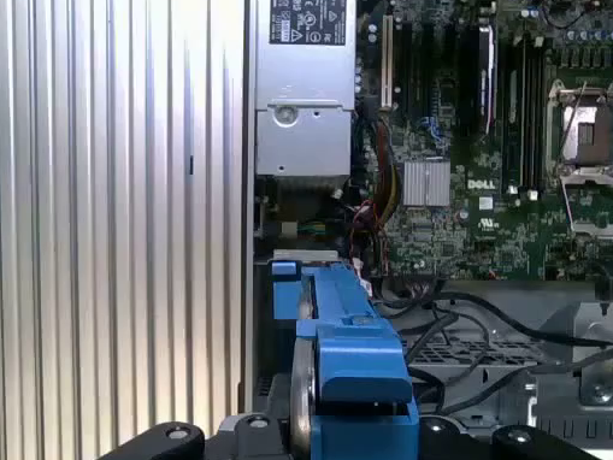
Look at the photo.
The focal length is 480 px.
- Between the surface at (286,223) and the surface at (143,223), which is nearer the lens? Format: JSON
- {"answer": "surface at (286,223)"}
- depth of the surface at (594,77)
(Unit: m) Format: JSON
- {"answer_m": 0.47}
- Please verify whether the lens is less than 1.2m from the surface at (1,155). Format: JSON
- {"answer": true}
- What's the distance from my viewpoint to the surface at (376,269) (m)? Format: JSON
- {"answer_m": 0.46}
